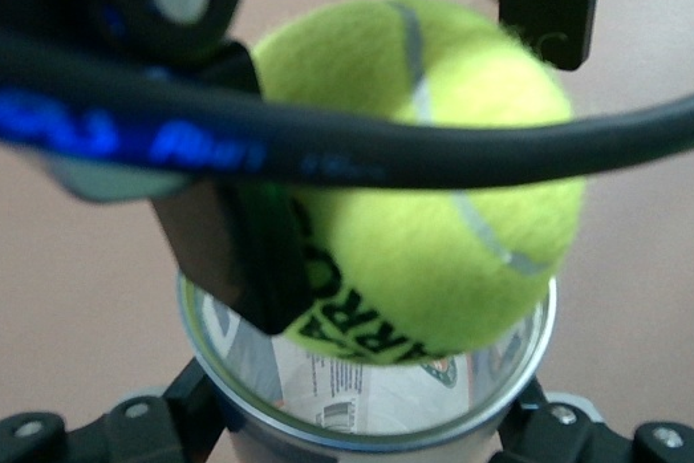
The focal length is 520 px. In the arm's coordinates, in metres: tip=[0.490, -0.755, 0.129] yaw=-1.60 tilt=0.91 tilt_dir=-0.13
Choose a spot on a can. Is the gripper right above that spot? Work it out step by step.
Can: pixel (369, 449)
Where the gripper would land: (365, 373)
Offset right in the image ≈ -0.002 m
Offset up in the image ≈ -0.042 m
Image right, in the arm's axes = (cos(yaw), sin(yaw)) = (cos(-1.60), sin(-1.60)) = (-0.029, -1.000)
Image up, in the arm's axes = (-sin(yaw), cos(yaw)) = (1.000, -0.029)
Move = offset right · image right + offset up · image up = -0.002 · (-0.029, -1.000) + (-0.042) · (1.000, -0.029) = (-0.042, 0.003) m
Goal = tip + move = (0.490, -0.755) + (-0.042, 0.003) = (0.448, -0.752) m
Length of the move = √((-0.042)² + 0.003²) = 0.042 m
Lined up (within 0.02 m)? 0.042 ≥ 0.02, so no
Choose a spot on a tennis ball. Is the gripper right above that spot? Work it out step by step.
Tennis ball: pixel (425, 276)
Where the gripper would land: (365, 373)
Offset right in the image ≈ 0.006 m
Offset up in the image ≈ -0.024 m (as if seen from straight overhead; perspective puts the point's pixel above the landing spot)
Image right, in the arm's axes = (cos(yaw), sin(yaw)) = (cos(-1.60), sin(-1.60)) = (-0.029, -1.000)
Image up, in the arm's axes = (-sin(yaw), cos(yaw)) = (1.000, -0.029)
Move = offset right · image right + offset up · image up = 0.006 · (-0.029, -1.000) + (-0.024) · (1.000, -0.029) = (-0.024, -0.005) m
Goal = tip + move = (0.490, -0.755) + (-0.024, -0.005) = (0.466, -0.760) m
Length of the move = √((-0.024)² + (-0.005)²) = 0.025 m
Lined up (within 0.02 m)? 0.025 ≥ 0.02, so no
